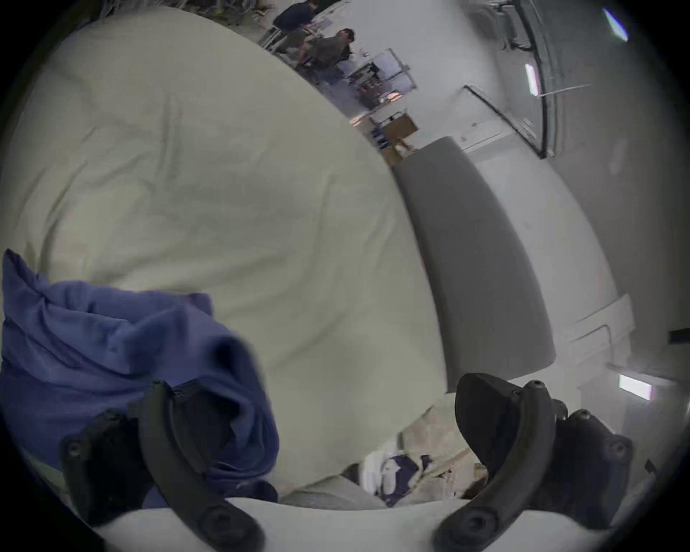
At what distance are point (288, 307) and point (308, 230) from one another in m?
0.154

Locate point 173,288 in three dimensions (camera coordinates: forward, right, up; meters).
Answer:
(0.157, -0.171, -0.011)

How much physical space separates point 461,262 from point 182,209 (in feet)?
3.285

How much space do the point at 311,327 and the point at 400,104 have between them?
778.5 centimetres

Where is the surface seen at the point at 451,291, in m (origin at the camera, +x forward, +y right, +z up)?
(0.861, 0.487, -0.069)

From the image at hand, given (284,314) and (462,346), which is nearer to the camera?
(284,314)

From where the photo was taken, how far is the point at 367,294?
1.470 feet

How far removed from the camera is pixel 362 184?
685 millimetres

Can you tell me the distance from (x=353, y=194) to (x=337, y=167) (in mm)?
101

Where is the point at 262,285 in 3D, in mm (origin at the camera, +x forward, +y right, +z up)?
(249, -105, -12)

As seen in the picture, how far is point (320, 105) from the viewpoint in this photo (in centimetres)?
70.8

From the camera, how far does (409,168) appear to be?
1.212m

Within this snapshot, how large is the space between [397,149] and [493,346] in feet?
14.964

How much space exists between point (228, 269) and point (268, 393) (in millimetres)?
152

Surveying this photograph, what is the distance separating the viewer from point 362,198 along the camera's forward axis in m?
0.633

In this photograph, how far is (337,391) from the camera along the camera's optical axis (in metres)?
0.284

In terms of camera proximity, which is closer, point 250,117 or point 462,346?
point 250,117

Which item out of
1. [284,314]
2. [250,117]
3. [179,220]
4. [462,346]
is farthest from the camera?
[462,346]

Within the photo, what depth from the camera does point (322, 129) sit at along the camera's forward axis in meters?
0.607

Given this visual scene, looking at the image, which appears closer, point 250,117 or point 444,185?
point 250,117

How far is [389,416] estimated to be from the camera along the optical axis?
0.364 meters

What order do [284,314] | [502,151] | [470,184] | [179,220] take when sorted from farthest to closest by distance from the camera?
[502,151], [470,184], [284,314], [179,220]

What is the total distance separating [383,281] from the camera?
0.538 metres
